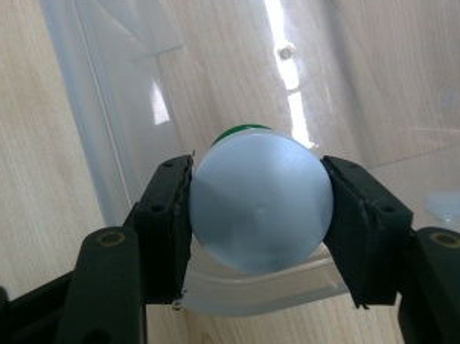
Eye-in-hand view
Question: For a 2 centimetres opening, is the white bottle narrow enough?
Answer: nope

Question: Depth to the white bottle, please. Measure in cm. Reply in plain English.
Answer: The estimated depth of the white bottle from the camera is 8.5 centimetres.

